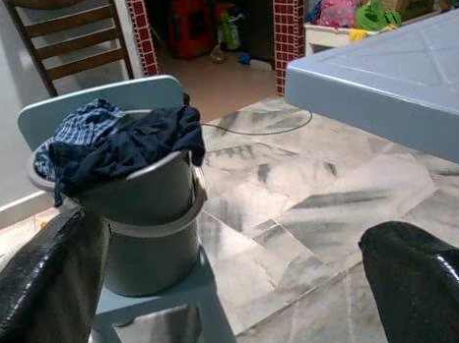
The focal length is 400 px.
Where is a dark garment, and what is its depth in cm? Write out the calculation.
Position in the image: (171, 130)
Edges: (55, 172), (200, 131)
Size in pixels = √((200 - 55)² + (172 - 131)²) = 151 px
Physical size ≈ 26.6 cm
Distance = focal length × physical size / size in pixels = 400 × 26.6 / 151 = 70.5 cm
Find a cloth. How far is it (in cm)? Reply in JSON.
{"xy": [93, 121], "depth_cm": 80.8}
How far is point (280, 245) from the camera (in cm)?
134.9
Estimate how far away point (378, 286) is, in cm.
9.6
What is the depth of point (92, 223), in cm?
8.9
